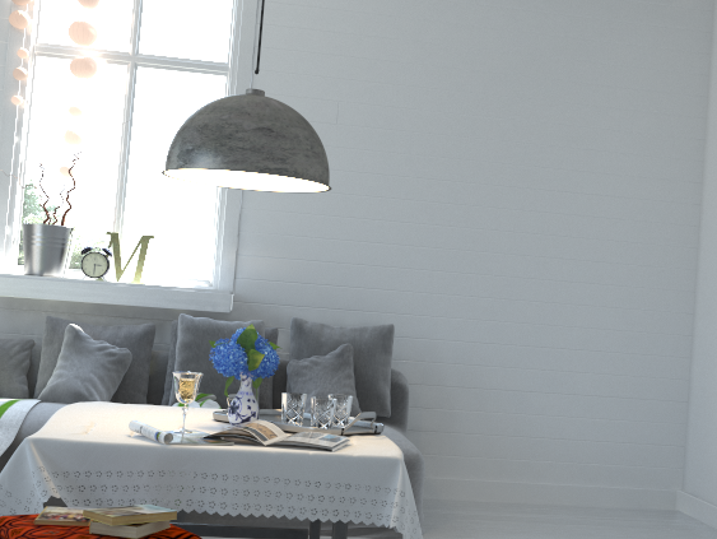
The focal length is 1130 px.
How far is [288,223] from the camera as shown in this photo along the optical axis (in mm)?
7251

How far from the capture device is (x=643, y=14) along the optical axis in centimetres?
749

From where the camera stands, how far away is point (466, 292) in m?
7.33

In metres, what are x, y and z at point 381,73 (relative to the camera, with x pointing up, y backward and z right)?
(1.27, -7.33, 0.15)

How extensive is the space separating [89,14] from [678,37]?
3854mm

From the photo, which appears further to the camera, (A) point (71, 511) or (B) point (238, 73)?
(B) point (238, 73)

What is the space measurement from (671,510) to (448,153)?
9.13ft

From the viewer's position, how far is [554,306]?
7.38 meters

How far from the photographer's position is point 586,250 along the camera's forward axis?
7.40 meters

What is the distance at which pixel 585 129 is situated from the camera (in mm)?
7431

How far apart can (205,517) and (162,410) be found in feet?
4.87

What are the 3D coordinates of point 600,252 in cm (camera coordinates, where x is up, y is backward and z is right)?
(11, -741, 161)

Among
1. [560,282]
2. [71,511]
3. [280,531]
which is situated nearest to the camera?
[71,511]

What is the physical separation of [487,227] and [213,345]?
3.57 meters

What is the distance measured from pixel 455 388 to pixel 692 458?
5.34ft

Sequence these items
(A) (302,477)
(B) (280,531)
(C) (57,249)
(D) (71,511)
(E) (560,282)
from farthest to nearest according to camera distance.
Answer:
1. (E) (560,282)
2. (C) (57,249)
3. (B) (280,531)
4. (A) (302,477)
5. (D) (71,511)

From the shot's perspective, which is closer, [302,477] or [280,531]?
[302,477]

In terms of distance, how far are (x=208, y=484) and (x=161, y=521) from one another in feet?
1.51

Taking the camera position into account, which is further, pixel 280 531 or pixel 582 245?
pixel 582 245

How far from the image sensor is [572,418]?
24.2ft

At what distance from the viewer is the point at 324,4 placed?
7.32 metres

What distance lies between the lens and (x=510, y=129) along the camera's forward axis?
739 centimetres

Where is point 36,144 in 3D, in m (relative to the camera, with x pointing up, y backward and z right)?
(0.78, -7.21, -1.99)
